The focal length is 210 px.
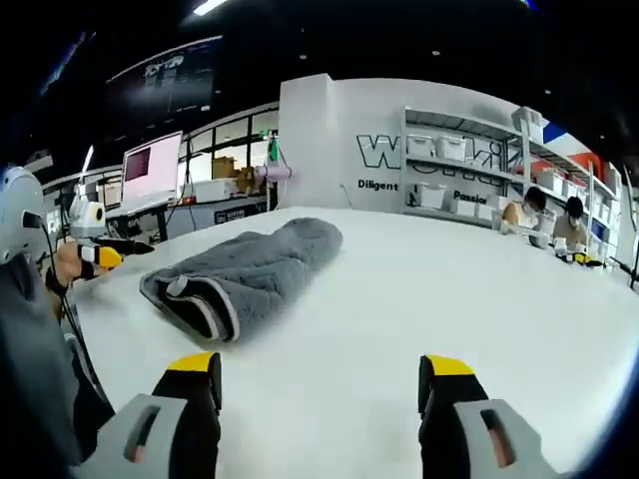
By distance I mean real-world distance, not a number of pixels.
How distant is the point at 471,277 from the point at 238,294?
0.38 metres

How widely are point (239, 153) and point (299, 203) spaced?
2.06 meters

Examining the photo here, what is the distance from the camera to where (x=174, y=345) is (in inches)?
6.19

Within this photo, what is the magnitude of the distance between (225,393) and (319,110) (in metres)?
2.91

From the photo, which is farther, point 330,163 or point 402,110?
point 330,163

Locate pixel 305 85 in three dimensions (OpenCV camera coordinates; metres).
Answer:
(-0.213, -2.344, 2.145)

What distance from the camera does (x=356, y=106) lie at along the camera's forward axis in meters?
2.24

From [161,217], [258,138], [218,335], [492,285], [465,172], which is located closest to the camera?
[218,335]

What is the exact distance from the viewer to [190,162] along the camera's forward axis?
4058 mm

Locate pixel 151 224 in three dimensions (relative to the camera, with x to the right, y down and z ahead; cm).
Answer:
(-344.9, -69.4, 323.9)

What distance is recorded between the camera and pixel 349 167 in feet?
8.40

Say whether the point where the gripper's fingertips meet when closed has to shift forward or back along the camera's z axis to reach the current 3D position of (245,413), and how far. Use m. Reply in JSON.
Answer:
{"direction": "back", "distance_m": 0.021}

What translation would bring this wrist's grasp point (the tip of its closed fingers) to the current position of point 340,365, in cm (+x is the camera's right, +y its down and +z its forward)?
(0.5, 3.3, 2.9)

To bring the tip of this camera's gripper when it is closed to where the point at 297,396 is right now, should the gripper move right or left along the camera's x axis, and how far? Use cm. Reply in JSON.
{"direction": "left", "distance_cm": 2.8}

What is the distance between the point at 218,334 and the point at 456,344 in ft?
0.74

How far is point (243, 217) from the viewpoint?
2396mm

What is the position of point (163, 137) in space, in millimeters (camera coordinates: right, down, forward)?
(-579, -446, 517)

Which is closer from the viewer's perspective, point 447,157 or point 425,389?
point 425,389

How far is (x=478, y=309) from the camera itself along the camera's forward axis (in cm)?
21.9

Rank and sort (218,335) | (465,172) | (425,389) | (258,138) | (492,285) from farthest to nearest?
(258,138)
(465,172)
(492,285)
(218,335)
(425,389)

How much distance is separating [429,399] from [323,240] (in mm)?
319

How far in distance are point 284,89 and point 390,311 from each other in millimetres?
3210

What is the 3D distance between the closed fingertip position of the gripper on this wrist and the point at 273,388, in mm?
62

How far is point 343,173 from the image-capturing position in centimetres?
261.0

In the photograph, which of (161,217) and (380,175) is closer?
(161,217)

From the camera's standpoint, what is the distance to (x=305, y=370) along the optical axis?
0.15 m

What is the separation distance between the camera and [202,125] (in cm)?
355.4
